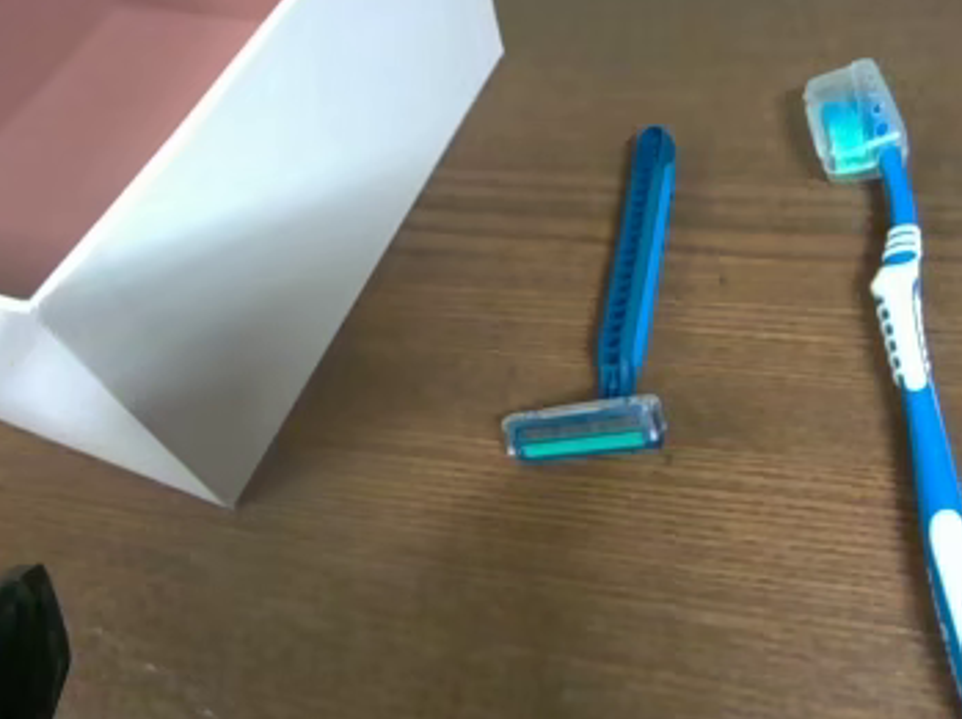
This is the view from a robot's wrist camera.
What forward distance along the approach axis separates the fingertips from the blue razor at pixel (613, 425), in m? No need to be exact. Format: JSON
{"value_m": 0.11}
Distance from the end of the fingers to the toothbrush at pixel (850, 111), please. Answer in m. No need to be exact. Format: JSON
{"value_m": 0.22}
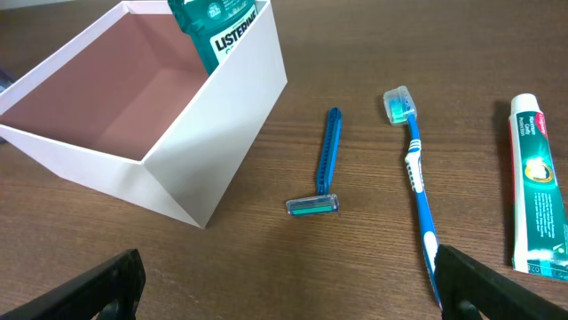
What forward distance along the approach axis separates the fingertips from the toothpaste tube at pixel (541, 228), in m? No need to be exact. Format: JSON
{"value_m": 0.07}
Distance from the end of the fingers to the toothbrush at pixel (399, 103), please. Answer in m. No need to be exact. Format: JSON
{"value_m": 0.21}
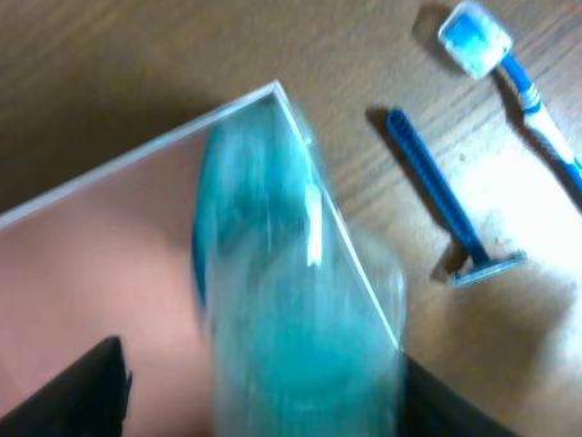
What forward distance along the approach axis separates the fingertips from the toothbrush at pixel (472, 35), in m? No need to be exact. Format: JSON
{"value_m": 0.17}
